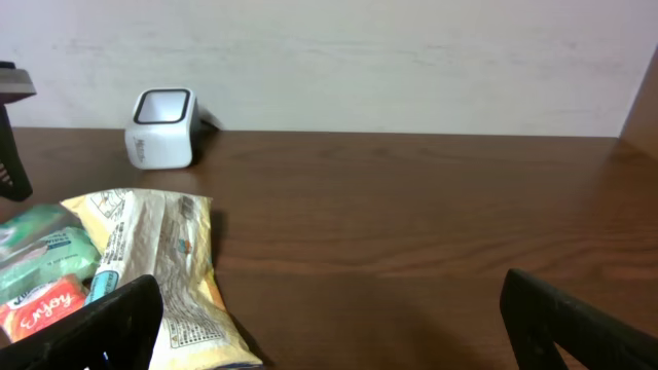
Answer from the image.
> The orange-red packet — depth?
23.4 cm.
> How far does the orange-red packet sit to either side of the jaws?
Left: 19.8 cm.
